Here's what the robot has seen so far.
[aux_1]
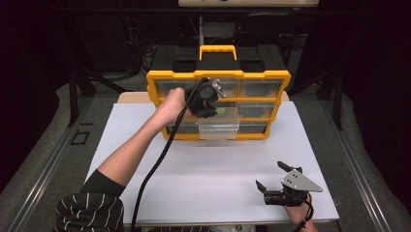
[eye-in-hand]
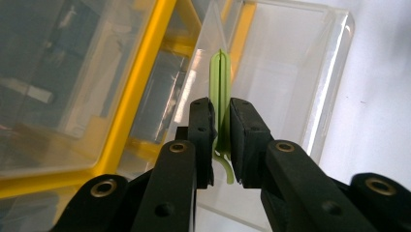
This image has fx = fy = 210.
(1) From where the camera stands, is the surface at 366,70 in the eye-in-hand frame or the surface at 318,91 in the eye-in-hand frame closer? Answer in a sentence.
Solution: The surface at 318,91 in the eye-in-hand frame is nearer.
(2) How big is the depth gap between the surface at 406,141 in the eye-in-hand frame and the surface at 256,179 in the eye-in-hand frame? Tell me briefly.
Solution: Just about 17.4 centimetres.
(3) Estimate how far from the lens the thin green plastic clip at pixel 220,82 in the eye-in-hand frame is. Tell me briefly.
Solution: Estimated at 9.5 centimetres.
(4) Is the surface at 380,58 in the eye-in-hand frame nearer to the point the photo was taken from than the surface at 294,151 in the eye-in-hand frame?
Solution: no
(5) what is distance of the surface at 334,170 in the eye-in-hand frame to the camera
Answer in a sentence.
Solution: It's 27.1 centimetres away.
